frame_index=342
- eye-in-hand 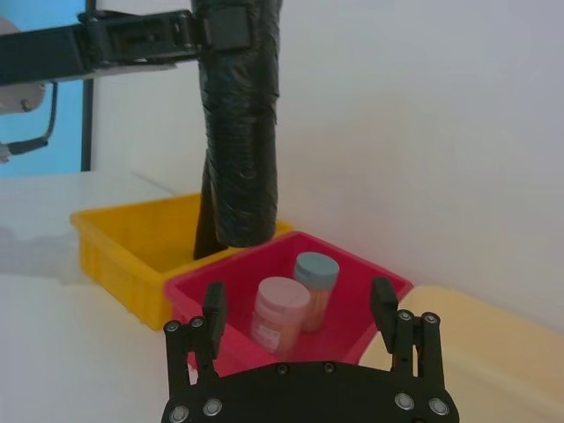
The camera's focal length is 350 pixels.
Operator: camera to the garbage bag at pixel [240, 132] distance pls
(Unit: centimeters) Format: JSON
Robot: {"result_cm": 19.7}
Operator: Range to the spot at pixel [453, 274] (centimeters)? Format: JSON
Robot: {"result_cm": 45.4}
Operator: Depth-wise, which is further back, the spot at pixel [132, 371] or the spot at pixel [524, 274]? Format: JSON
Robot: {"result": "spot at pixel [524, 274]"}
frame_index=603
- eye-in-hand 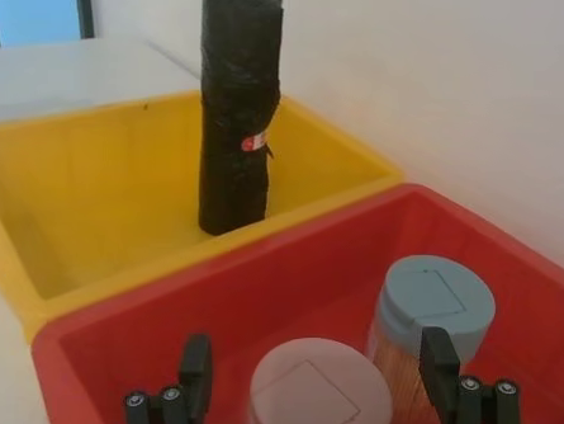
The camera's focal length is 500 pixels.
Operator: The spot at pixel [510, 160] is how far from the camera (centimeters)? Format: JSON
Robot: {"result_cm": 33.3}
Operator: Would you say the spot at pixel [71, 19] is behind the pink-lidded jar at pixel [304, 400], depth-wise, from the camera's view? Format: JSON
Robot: {"result": true}
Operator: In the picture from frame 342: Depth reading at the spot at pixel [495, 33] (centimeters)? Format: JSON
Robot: {"result_cm": 38.9}
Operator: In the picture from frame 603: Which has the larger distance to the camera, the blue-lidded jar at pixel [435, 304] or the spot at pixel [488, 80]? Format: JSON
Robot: {"result": "spot at pixel [488, 80]"}
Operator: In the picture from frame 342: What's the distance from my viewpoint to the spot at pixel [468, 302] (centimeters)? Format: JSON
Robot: {"result_cm": 40.2}
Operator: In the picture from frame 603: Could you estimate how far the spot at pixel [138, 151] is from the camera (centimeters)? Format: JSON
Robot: {"result_cm": 38.6}
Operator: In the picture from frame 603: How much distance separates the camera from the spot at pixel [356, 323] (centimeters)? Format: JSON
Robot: {"result_cm": 30.6}
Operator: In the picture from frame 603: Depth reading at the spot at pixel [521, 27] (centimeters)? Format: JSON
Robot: {"result_cm": 30.5}
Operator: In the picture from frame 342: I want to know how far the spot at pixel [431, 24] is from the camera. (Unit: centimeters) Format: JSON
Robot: {"result_cm": 42.3}
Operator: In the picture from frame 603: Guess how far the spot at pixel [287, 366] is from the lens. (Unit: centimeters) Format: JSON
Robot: {"result_cm": 17.7}
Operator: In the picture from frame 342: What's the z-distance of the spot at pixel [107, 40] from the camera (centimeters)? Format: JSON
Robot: {"result_cm": 16.5}
